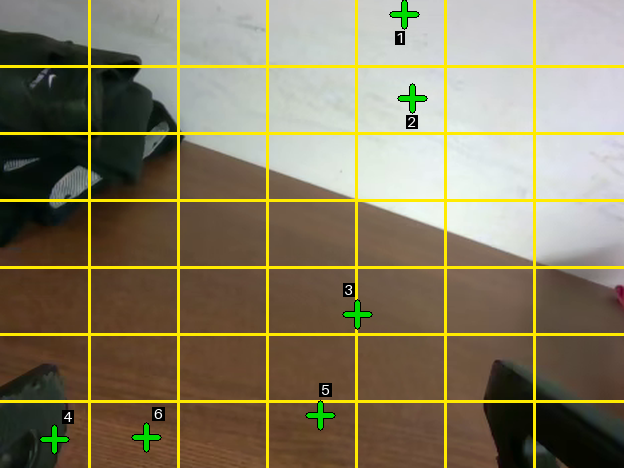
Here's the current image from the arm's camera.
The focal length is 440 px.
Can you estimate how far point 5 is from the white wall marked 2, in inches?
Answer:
17.0
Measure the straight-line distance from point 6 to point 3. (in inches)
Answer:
9.0
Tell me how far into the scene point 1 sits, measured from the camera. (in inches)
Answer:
20.9
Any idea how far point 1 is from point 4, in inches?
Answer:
22.2
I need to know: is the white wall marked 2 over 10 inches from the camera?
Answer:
Yes
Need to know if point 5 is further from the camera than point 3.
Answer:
No
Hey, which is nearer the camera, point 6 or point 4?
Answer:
point 4
